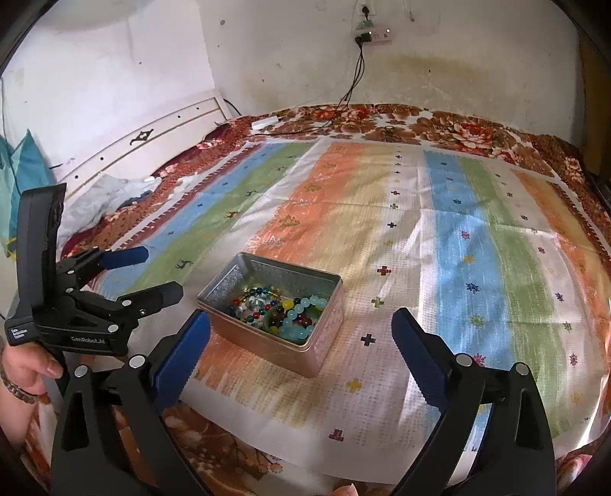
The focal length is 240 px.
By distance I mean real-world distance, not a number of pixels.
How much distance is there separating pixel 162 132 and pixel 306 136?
742 millimetres

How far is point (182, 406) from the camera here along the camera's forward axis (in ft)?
0.663

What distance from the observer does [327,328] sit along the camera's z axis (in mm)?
220

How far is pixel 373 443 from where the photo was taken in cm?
15.2

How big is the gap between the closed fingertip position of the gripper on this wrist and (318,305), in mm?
148

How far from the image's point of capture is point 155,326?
11.38 inches

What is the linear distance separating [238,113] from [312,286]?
1.424 meters

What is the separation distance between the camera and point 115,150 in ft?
2.403

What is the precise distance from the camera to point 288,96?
1.088 m

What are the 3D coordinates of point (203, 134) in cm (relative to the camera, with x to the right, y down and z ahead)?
(-57.5, -65.7, 113.4)

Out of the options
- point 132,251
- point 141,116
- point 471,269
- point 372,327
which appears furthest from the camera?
point 141,116

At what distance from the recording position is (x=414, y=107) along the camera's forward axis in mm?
841

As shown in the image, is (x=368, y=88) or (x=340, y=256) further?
(x=368, y=88)

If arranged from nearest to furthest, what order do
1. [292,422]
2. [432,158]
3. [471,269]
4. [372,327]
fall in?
[292,422], [372,327], [471,269], [432,158]

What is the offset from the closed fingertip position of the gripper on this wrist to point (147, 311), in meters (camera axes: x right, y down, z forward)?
(-0.108, 0.005, 0.001)

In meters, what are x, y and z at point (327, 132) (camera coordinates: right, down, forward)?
(0.095, -0.492, 0.889)

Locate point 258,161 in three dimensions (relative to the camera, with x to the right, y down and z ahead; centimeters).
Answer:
(-15.7, -29.8, 74.5)

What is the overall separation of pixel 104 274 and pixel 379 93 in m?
1.249

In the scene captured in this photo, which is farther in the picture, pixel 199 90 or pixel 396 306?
pixel 199 90

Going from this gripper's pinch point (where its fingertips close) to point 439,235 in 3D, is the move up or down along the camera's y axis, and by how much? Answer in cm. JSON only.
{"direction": "up", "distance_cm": 6.2}

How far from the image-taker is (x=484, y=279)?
27.5 cm

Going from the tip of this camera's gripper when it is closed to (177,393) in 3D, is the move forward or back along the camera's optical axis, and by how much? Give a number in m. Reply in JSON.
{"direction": "back", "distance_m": 0.060}

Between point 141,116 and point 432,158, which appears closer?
point 432,158

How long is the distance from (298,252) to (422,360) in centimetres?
31.2

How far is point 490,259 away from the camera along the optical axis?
298mm

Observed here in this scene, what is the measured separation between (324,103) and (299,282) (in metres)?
1.115

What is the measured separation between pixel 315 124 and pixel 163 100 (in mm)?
838
